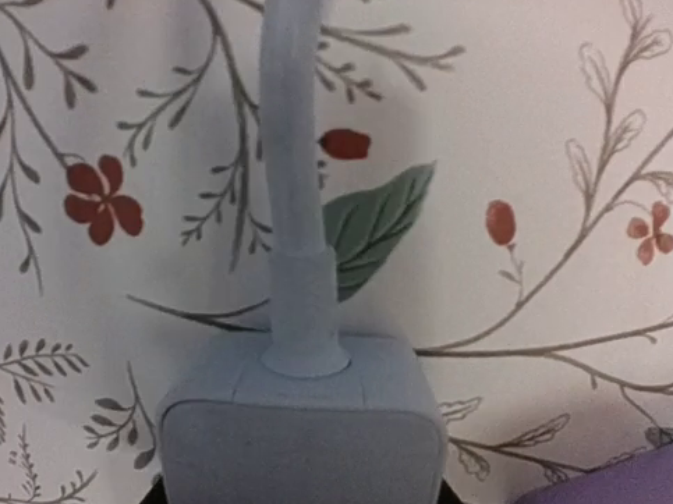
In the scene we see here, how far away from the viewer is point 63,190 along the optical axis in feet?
0.283

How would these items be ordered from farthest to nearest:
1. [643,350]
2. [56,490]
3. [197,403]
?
[56,490], [643,350], [197,403]

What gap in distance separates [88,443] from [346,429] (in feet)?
0.254

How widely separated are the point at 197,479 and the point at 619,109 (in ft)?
0.318

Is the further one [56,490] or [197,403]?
[56,490]

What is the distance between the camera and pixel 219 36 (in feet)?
0.252

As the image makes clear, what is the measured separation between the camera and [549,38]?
7.3cm

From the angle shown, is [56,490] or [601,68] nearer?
[601,68]

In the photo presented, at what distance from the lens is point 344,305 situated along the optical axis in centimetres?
8.8

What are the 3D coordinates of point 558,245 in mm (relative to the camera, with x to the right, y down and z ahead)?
(41, -1, 82)

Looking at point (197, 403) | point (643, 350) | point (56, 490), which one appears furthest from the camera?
point (56, 490)

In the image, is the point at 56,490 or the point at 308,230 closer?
the point at 308,230

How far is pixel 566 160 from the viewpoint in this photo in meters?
0.078

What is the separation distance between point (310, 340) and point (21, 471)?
0.109 m

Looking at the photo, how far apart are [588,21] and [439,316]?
0.062m

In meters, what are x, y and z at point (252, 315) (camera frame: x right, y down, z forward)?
(-0.016, 0.012, 0.090)

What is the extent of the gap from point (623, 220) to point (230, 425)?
78 millimetres

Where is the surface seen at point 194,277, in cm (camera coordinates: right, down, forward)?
(-2.7, 0.5, 8.9)

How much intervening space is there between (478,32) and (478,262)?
41mm

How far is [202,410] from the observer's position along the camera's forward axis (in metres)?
0.065

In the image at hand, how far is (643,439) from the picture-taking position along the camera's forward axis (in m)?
0.092

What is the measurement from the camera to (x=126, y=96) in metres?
0.081

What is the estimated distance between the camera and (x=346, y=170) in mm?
82
